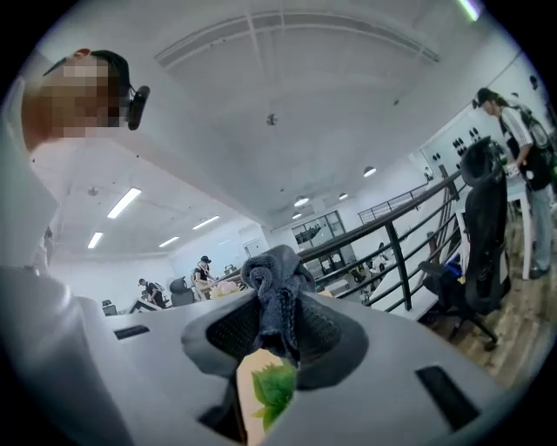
Measured from the camera, the spot at (x=265, y=304) is 10 centimeters away.
The nearer to the camera, of the spot at (x=258, y=135) and the spot at (x=270, y=287), is the spot at (x=270, y=287).
Looking through the camera, the spot at (x=200, y=112) is about 156 centimeters away.
The camera depth at the spot at (x=225, y=201) is 220 centimeters.
Relative to the camera, the spot at (x=218, y=193) sits at a depth of 187 centimeters.
The spot at (x=369, y=282) sits 84 centimeters from the camera.
